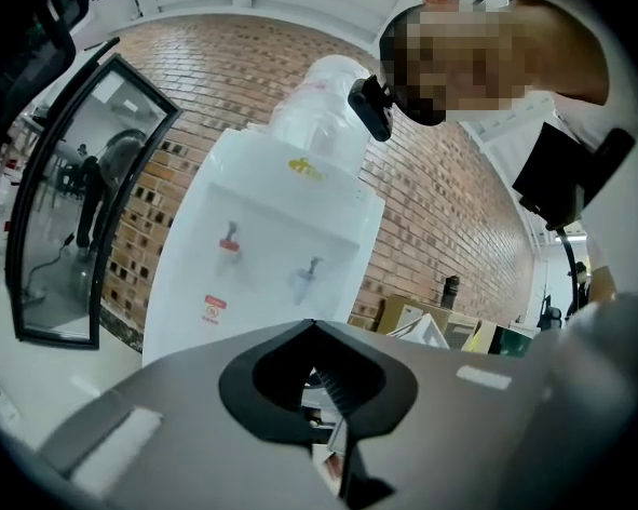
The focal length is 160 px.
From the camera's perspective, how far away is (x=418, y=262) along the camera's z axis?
81.4 cm

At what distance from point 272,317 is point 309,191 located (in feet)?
0.618

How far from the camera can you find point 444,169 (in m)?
0.891

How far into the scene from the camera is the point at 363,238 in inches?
9.77

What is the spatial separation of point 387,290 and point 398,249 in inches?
8.31

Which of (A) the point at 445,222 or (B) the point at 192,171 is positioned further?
(A) the point at 445,222

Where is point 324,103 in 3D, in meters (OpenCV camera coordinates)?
(0.015, -0.321, 0.265)

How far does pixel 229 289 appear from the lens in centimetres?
20.7

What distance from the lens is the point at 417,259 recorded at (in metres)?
0.812

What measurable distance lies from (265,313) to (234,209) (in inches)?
5.99

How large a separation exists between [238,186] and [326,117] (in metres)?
0.243

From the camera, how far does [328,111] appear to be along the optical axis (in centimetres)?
27.1

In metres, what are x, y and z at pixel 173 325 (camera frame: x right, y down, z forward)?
(-0.216, 0.110, 0.183)

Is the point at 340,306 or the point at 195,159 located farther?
the point at 195,159

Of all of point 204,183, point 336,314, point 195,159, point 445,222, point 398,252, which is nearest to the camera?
point 204,183

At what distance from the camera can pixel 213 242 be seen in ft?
0.624

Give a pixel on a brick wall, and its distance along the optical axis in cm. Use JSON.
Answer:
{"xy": [449, 220], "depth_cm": 89.6}

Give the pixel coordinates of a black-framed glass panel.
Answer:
[77, 204]

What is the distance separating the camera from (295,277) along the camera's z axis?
225 mm
